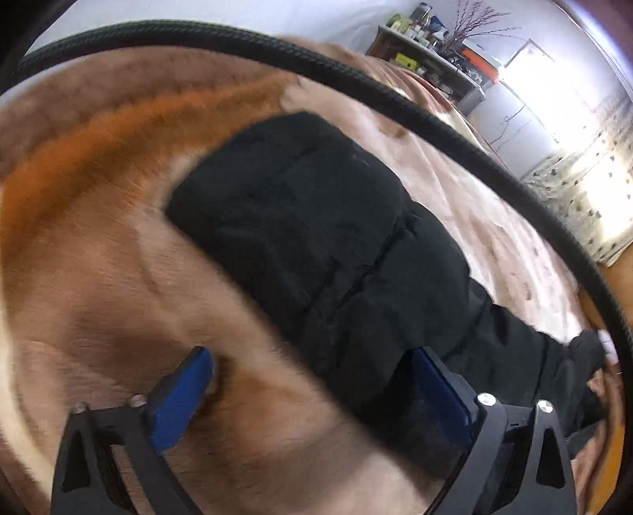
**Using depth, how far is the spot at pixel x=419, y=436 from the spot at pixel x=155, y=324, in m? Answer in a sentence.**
The spot at pixel x=419, y=436 and the spot at pixel x=155, y=324 are 0.153 m apart.

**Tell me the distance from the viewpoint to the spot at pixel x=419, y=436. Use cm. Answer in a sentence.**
The depth of the spot at pixel x=419, y=436 is 10.1 cm.

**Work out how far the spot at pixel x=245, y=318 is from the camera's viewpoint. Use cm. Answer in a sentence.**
The distance between the lens and the spot at pixel x=245, y=318 is 12.1 cm.

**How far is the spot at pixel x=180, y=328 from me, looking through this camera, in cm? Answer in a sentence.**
Looking through the camera, the spot at pixel x=180, y=328 is about 10.6 cm away.

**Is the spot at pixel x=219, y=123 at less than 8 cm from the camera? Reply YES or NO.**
NO

